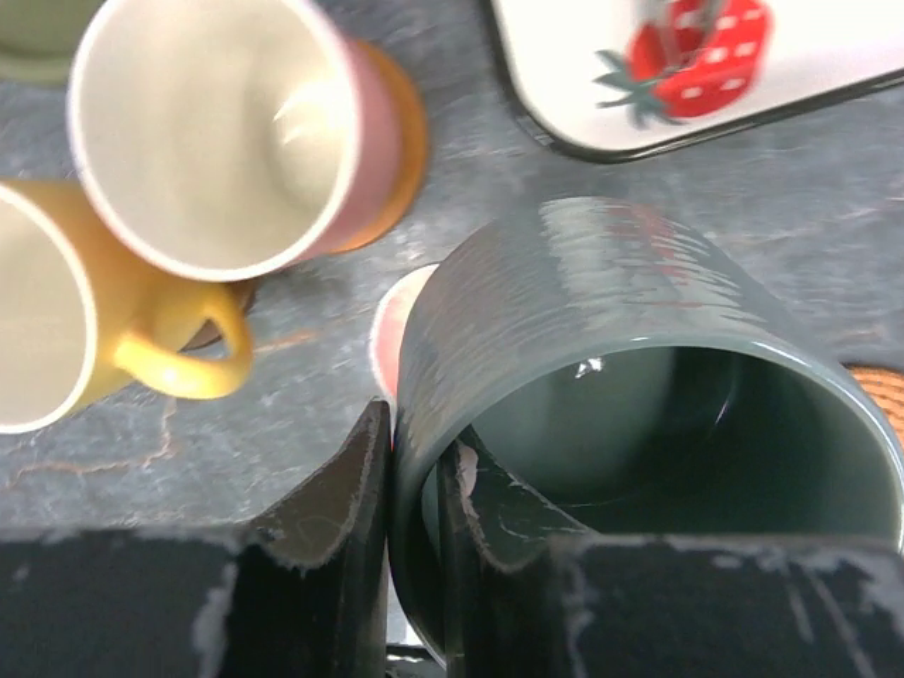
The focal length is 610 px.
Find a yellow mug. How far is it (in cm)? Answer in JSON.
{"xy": [28, 317], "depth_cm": 23.1}
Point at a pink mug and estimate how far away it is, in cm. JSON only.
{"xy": [249, 120], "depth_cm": 24.0}
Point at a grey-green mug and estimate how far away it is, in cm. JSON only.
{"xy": [632, 373], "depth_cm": 18.2}
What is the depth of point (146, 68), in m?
0.18
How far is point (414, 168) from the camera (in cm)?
25.1
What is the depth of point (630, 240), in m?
0.13
